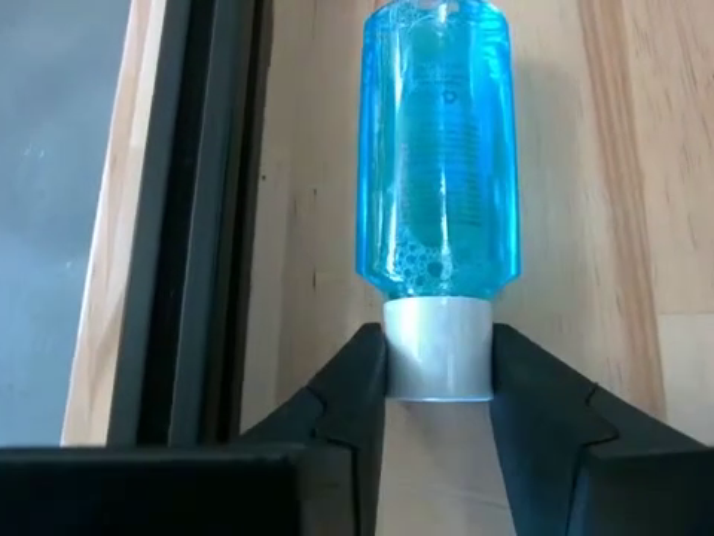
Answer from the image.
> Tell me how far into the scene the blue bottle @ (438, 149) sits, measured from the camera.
~0.095 meters
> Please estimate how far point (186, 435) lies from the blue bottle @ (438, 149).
~0.075 meters
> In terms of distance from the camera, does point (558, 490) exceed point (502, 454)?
No
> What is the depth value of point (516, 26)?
~0.115 meters
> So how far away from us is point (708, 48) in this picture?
~0.107 meters
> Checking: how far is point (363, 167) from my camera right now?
~0.101 meters
